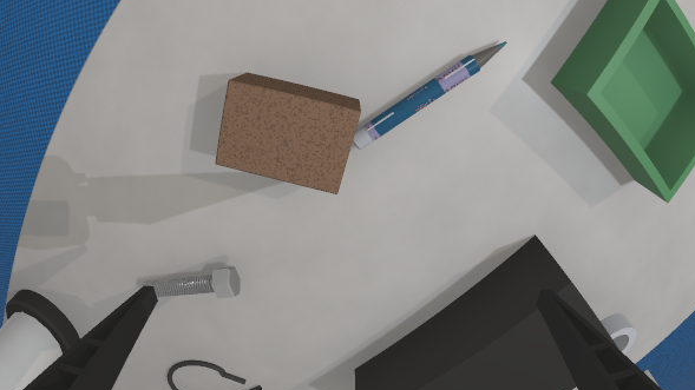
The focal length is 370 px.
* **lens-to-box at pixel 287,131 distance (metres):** 0.16
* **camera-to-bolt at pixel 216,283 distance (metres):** 0.22
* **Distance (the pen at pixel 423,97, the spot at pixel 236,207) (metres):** 0.12
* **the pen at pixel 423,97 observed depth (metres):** 0.18
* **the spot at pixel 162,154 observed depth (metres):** 0.20
